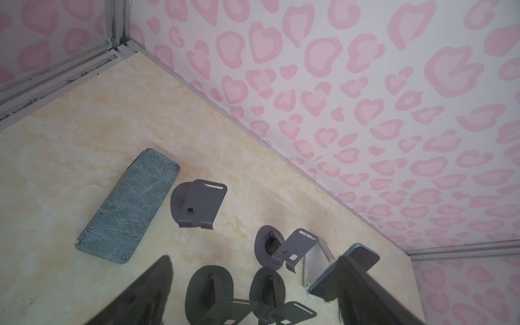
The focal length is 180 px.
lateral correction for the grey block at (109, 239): left
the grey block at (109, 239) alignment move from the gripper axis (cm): left by 19.2; down by 10.7
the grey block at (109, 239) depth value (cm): 24.1
